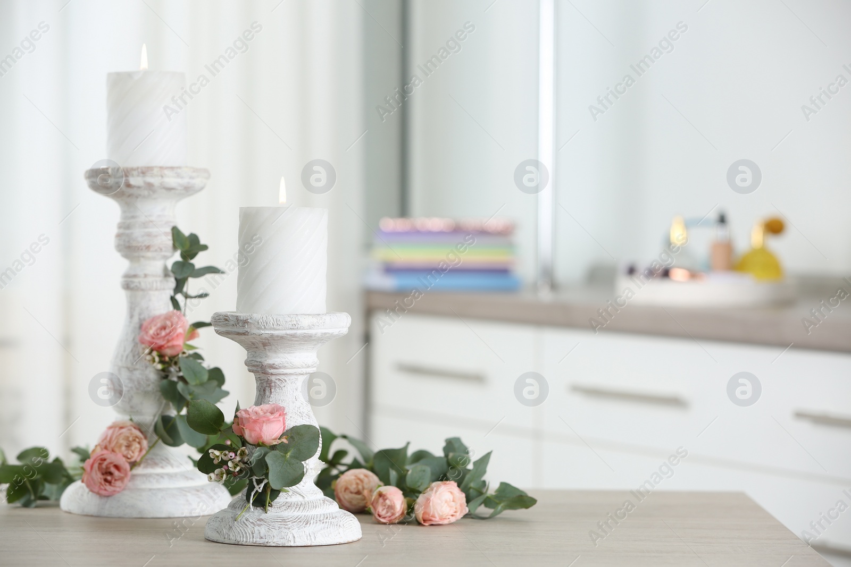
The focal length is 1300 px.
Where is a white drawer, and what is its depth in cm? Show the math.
Position in the image: (452, 366)
Edge pixels: (372, 358), (528, 370)
Size in the image = √((528 - 372)² + (370 - 358)²) = 156 px
Real size ≈ 28.7 cm
Depth = focal length · real size / size in the image = 1300 · 28.7 / 156 = 239.2 cm
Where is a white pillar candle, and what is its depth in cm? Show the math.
Position in the image: (145, 118)
Edge pixels: (143, 52), (150, 165)
Size in the image = √((150 - 143)² + (165 - 52)²) = 113 px
Real size ≈ 10.9 cm
Depth = focal length · real size / size in the image = 1300 · 10.9 / 113 = 125.4 cm
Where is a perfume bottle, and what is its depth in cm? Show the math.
Position in the image: (721, 246)
Edge pixels: (721, 271), (723, 212)
Size in the image = √((723 - 721)² + (271 - 212)²) = 59 px
Real size ≈ 10.0 cm
Depth = focal length · real size / size in the image = 1300 · 10.0 / 59 = 220.3 cm
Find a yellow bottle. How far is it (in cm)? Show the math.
Position in the image: (761, 253)
Edge pixels: (757, 279), (768, 219)
Size in the image = √((768 - 757)² + (279 - 219)²) = 61 px
Real size ≈ 10.1 cm
Depth = focal length · real size / size in the image = 1300 · 10.1 / 61 = 215.2 cm
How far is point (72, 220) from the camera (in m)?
2.075
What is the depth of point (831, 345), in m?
1.832
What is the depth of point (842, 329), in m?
1.818
